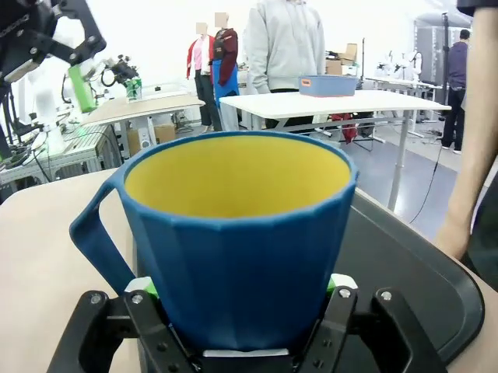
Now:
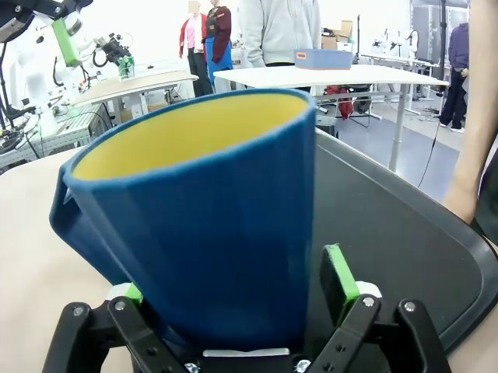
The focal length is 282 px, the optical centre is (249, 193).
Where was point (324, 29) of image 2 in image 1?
[329, 53]
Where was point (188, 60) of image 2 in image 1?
[195, 82]
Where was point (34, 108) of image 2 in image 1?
[42, 126]
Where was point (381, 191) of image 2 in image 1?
[376, 230]
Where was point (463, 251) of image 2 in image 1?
[449, 287]
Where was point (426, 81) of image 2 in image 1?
[428, 107]
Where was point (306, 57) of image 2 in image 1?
[310, 84]
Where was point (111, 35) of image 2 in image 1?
[120, 56]
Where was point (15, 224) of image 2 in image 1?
[30, 249]
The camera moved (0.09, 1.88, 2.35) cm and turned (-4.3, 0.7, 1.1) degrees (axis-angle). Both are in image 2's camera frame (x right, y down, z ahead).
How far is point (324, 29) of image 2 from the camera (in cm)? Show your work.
Same point in image 1: (329, 53)
Lens distortion: too large to triangulate
Depth by eye: about 348.2 cm
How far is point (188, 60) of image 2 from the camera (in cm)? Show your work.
Same point in image 1: (195, 82)
Lens distortion: too large to triangulate
Depth by eye: about 341.6 cm
